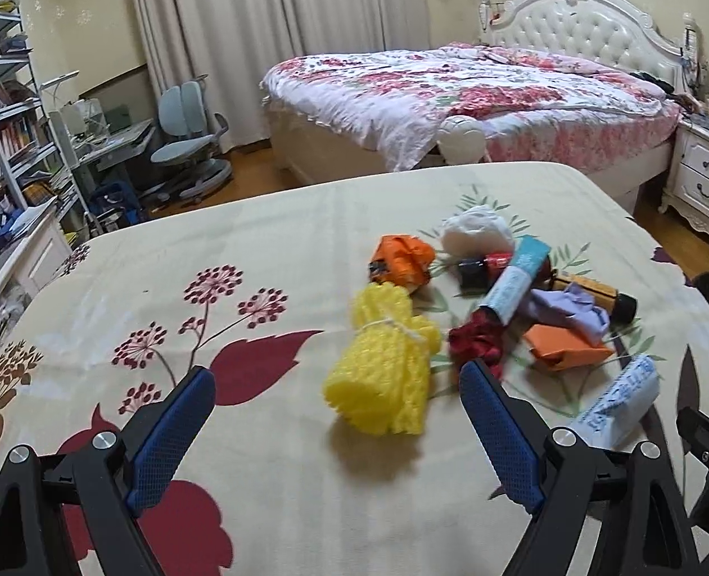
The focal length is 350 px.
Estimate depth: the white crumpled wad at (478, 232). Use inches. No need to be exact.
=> 9 in or so.
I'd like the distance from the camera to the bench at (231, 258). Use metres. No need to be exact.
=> Around 0.32 m.
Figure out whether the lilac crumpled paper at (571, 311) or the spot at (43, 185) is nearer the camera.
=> The lilac crumpled paper at (571, 311) is the nearer one.
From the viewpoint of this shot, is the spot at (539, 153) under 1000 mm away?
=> Yes.
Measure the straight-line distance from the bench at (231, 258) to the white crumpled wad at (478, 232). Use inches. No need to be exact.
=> Straight line: 9 in.
